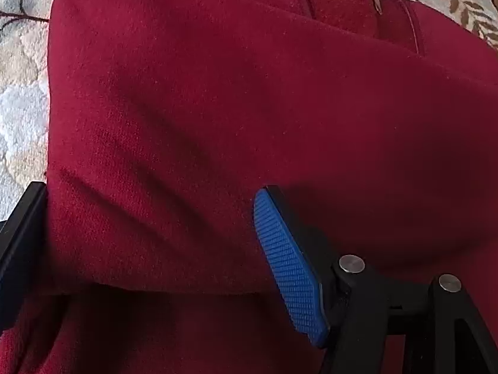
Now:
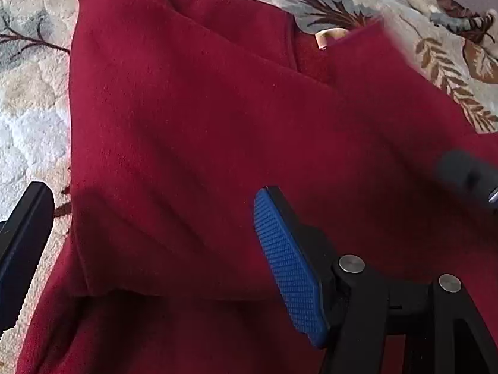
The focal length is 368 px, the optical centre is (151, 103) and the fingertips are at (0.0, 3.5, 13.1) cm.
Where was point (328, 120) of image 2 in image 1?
[350, 66]
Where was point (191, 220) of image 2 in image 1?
[190, 196]
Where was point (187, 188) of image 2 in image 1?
[183, 158]
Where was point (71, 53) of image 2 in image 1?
[50, 21]
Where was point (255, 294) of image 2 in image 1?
[262, 284]
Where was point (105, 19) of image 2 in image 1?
out of view
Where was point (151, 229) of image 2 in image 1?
[138, 210]
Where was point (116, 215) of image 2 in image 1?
[94, 197]
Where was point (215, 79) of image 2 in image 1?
[213, 30]
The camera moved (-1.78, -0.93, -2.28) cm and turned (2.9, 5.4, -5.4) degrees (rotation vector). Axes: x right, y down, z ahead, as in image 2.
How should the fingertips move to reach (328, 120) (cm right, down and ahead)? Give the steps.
Same point in image 1: (350, 66)
Lens distortion: too large to triangulate
Depth ≈ 16.9 cm
Right of the camera ≈ 8.9 cm
Down from the camera ≈ 0.8 cm
Offset = (right, down, depth) − fingertips = (8.9, 0.8, 16.9) − (0.0, 3.5, 13.1) = (8.9, -2.7, 3.8) cm
Would the fingertips close on that exact spot? no
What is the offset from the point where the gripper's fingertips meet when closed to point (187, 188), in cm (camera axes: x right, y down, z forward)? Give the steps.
Same point in image 1: (183, 158)
Lens distortion: small
Corrected for the turn = (183, 158) rotated by (-2.9, -5.4, 5.4) degrees = (142, 178)
Parallax in x = 142 − 187 = -45 px
Pixels from centre = 142 − 151 = -9 px
Depth = (focal length × move right − pixels from centre × move ahead) / parallax = (368 × (-1.78) − (-9) × (-2.28)) / (-45) = (-655.04 − 20.52) / (-45) = -675.56 / (-45) = 15.0 cm
Right of the camera = (x − centre x) × depth / focal length = (187 − 151) × 15.0 / 368 = 1.5 cm
Down from the camera = (y − centre y) × depth / focal length = (188 − 103) × 15.0 / 368 = 3.5 cm
Offset = (right, down, depth) − fingertips = (1.5, 3.5, 15.0) − (0.0, 3.5, 13.1) = (1.5, 0.0, 1.9) cm
Would the fingertips close on that exact spot? no
